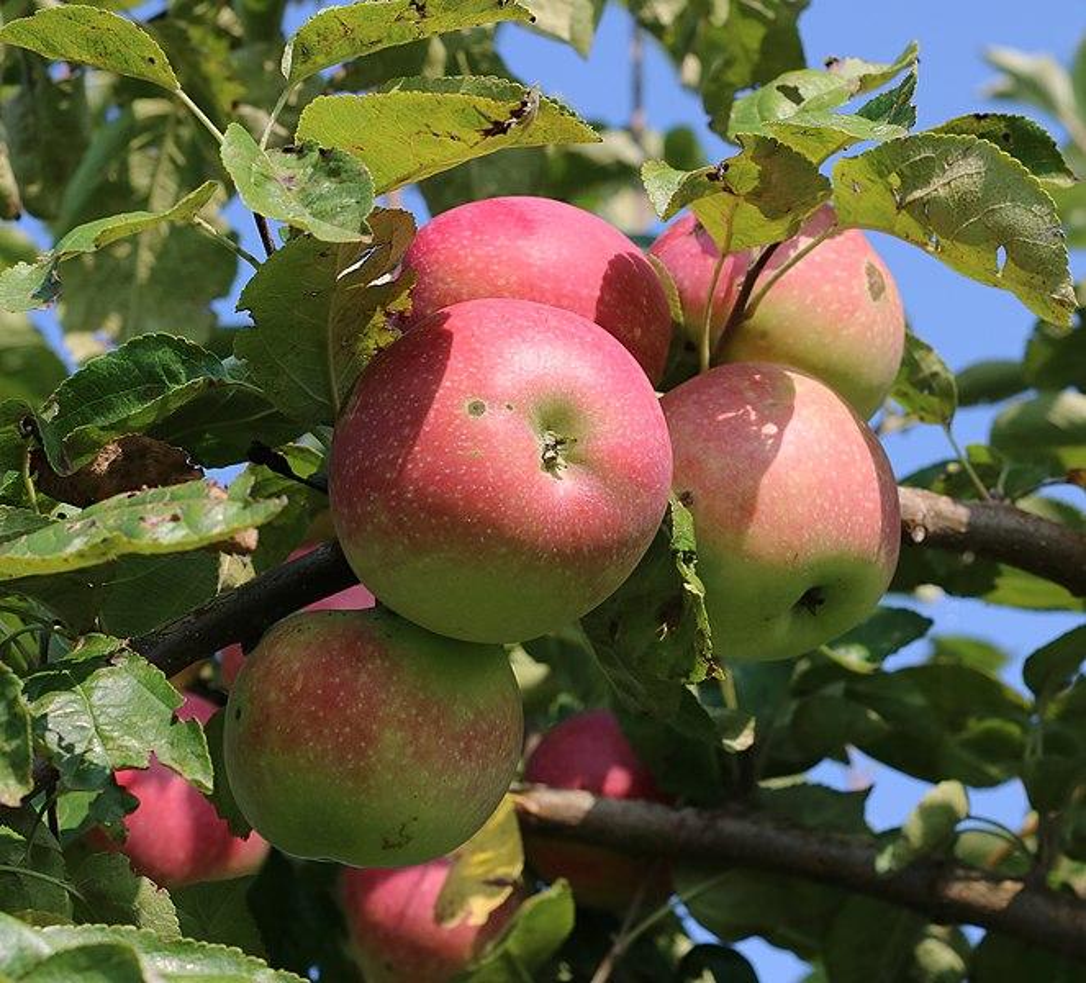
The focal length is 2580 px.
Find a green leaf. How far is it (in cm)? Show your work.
Position in the image: (436, 125)
Opposite edges: (298, 131), (587, 125)
Size in the image = √((587 − 298)² + (131 − 125)²) = 289 px
Real size ≈ 6.2 cm
Distance = focal length × real size / size in the image = 2580 × 6.2 / 289 = 55.3 cm
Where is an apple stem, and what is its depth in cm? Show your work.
Position in the image: (787, 267)
Opposite edges: (744, 312), (836, 223)
Size in the image = √((836 − 744)² + (312 − 223)²) = 128 px
Real size ≈ 3.2 cm
Distance = focal length × real size / size in the image = 2580 × 3.2 / 128 = 64.5 cm
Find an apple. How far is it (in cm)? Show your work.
Position in the image: (500, 471)
Opposite edges: (382, 602), (615, 343)
Size in the image = √((615 − 382)² + (602 − 343)²) = 348 px
Real size ≈ 7.6 cm
Distance = focal length × real size / size in the image = 2580 × 7.6 / 348 = 56.3 cm
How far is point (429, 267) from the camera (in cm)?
61.7
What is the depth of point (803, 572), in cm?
61.8
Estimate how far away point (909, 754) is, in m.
0.85
